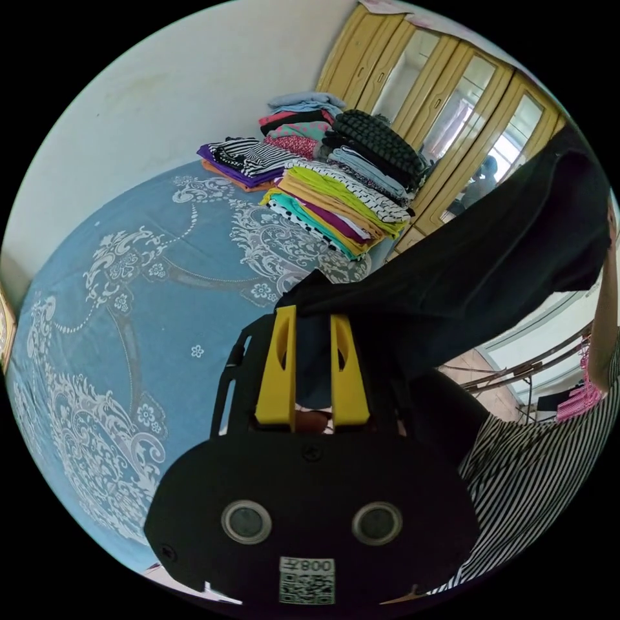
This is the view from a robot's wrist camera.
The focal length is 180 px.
The z-distance from the camera to the point at 344,177 is 596 millimetres.
The distance from the camera to the point at 333,194 is 582 millimetres.
Of the point at 355,230 and the point at 241,192, the one farther from the camera is the point at 241,192.
